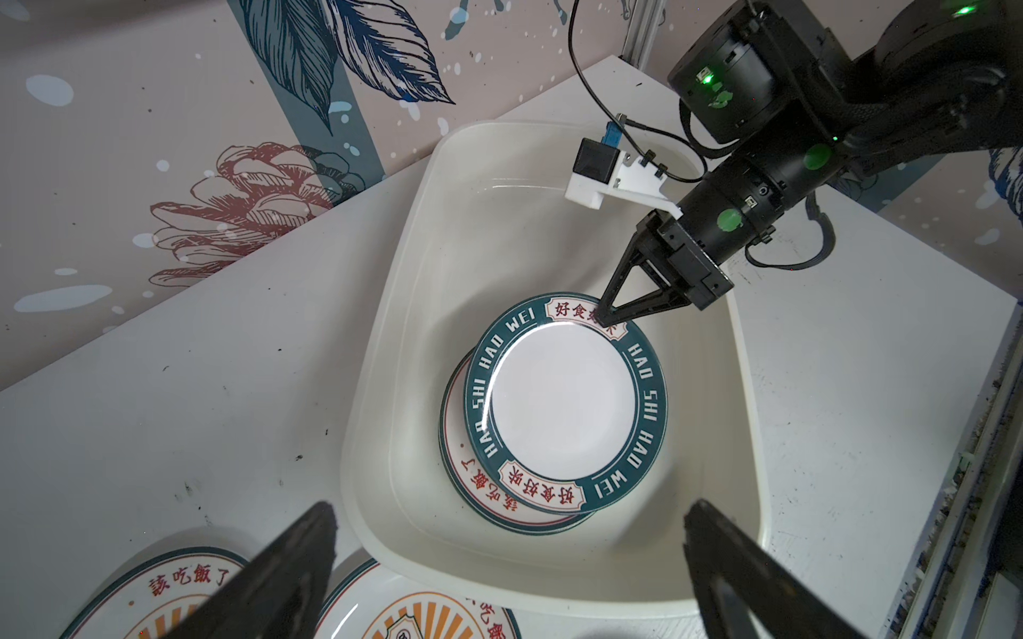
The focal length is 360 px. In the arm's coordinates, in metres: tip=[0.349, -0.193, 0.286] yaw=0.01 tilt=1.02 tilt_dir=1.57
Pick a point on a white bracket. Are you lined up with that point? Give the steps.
White bracket: at (625, 182)
Going straight down, the gripper lands at: (500, 542)
Error right in the image ≈ 0.096 m
Error up in the image ≈ 0.221 m
Image right, in the arm's axes = (cos(yaw), sin(yaw)) = (cos(0.01), sin(0.01)) = (1.000, 0.010)
Image up, in the arm's axes = (-sin(yaw), cos(yaw)) = (-0.010, 1.000)
Move = error right × image right + error up × image up = 0.096 × (1.000, 0.010) + 0.221 × (-0.010, 1.000) = (0.094, 0.222) m
Goal = tip + move = (0.349, -0.193) + (0.094, 0.222) = (0.443, 0.029) m
Distance to move = √(0.094² + 0.222²) = 0.241 m
Lined up (within 0.02 m)? 0.241 ≥ 0.02, so no
